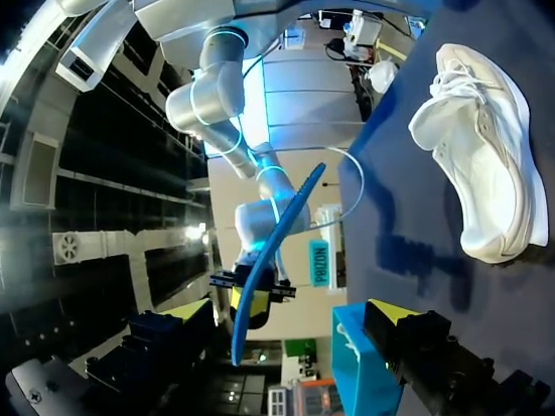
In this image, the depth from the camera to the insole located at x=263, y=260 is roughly 18.8 cm.
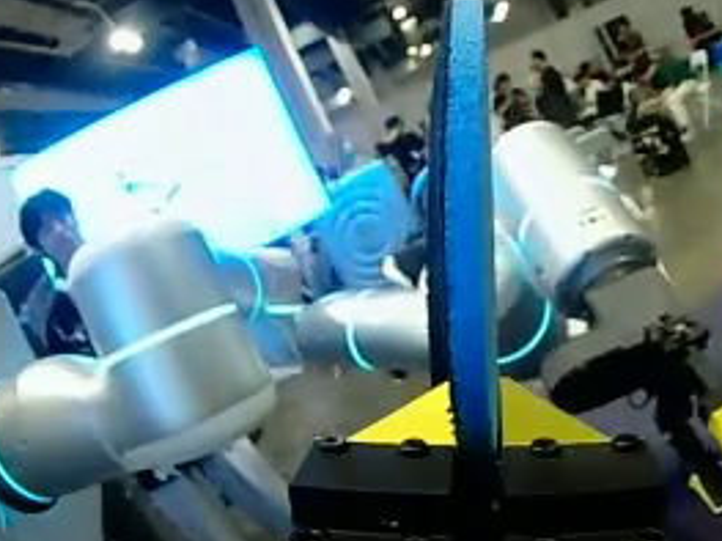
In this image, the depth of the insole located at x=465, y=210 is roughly 8.8 cm.
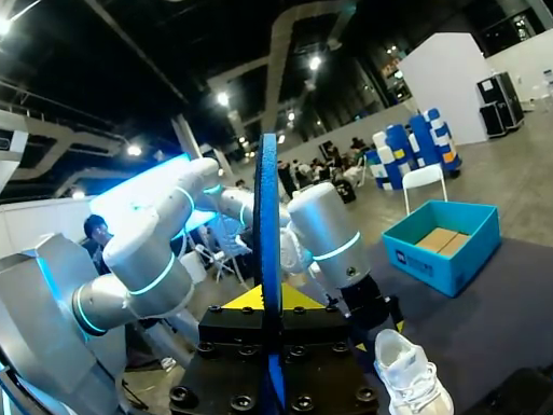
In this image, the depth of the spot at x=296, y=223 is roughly 40.1 cm.
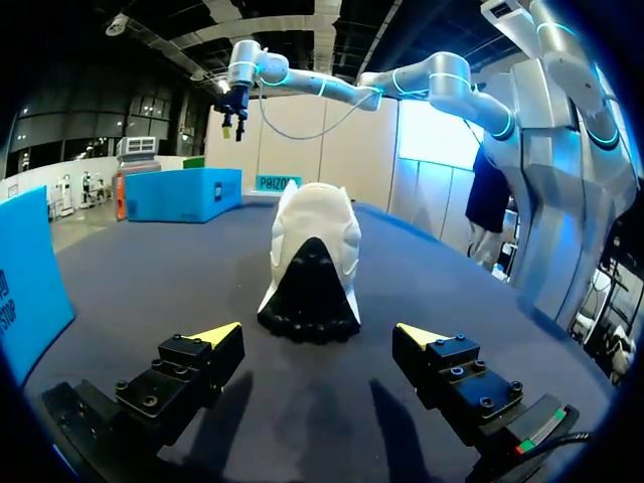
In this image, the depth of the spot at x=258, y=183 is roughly 182.7 cm.
